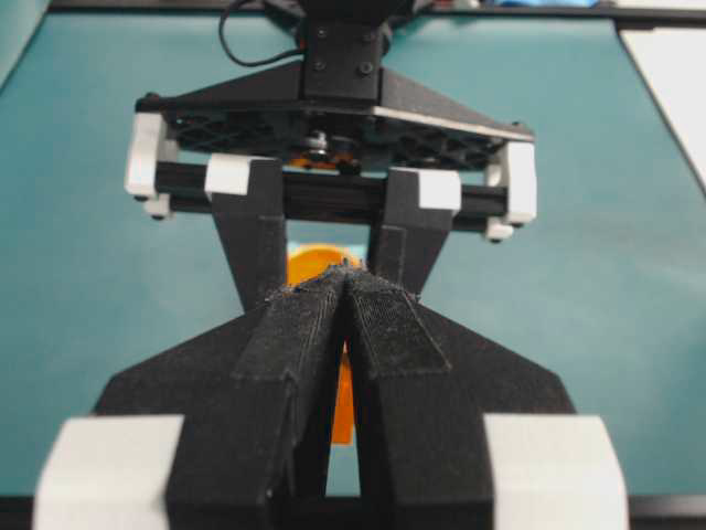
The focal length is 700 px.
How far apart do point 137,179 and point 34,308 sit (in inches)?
12.15

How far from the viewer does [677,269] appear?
0.531m

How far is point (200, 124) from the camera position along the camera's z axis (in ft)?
0.761

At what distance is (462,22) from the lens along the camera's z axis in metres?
0.837

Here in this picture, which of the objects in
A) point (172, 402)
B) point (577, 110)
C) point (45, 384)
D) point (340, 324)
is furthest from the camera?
point (577, 110)

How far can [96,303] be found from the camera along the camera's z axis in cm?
49.3

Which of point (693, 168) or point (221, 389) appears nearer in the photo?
point (221, 389)

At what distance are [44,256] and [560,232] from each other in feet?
1.316

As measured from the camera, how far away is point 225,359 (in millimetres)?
71

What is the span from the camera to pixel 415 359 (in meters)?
0.070

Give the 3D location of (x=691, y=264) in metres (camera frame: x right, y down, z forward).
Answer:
(0.269, 0.003, 0.537)

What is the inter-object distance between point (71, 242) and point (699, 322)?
46.6cm

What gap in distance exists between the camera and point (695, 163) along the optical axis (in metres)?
0.637

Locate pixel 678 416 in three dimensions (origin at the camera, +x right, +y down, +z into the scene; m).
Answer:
(0.210, 0.097, 0.433)

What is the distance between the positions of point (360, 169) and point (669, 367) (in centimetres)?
31.0

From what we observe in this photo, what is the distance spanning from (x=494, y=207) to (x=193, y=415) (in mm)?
182

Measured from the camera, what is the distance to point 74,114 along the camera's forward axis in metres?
0.669

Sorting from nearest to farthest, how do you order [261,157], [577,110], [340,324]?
1. [340,324]
2. [261,157]
3. [577,110]

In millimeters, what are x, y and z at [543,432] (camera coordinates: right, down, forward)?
(16, 14, 57)

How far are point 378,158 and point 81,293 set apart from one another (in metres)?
0.324

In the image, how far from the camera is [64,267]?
0.518 meters

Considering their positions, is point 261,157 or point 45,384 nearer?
point 261,157

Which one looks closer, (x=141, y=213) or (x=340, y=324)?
(x=340, y=324)
